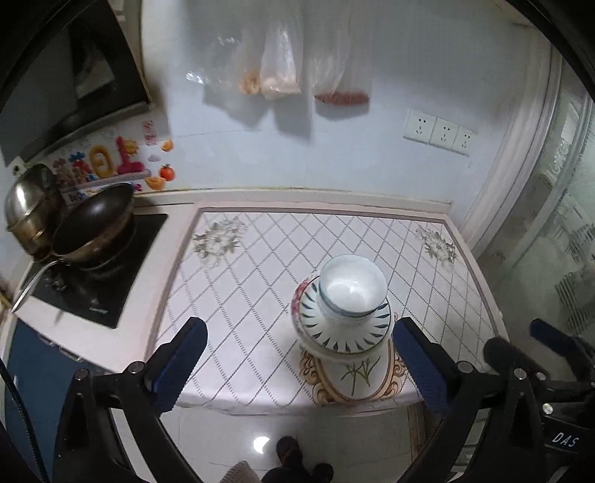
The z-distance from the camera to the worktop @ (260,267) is 20.7in.
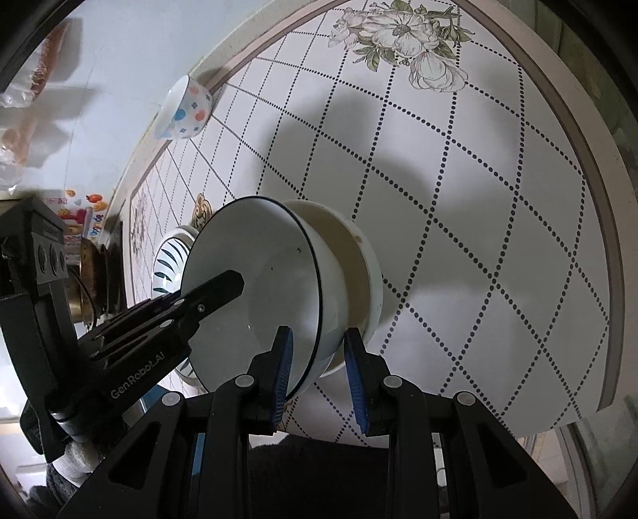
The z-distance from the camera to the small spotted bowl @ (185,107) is 9.9in.
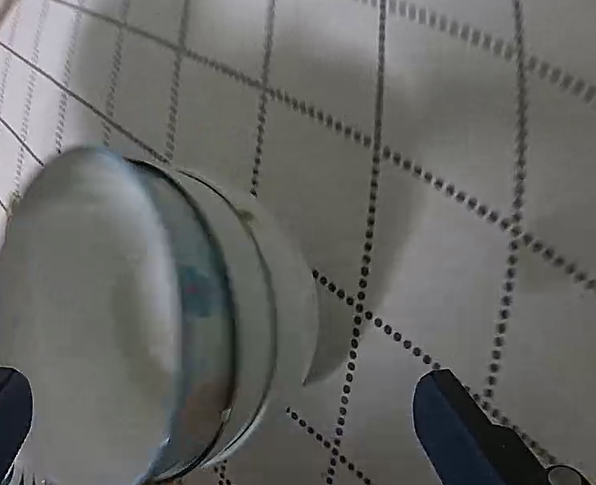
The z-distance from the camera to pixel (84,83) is 11.5in.
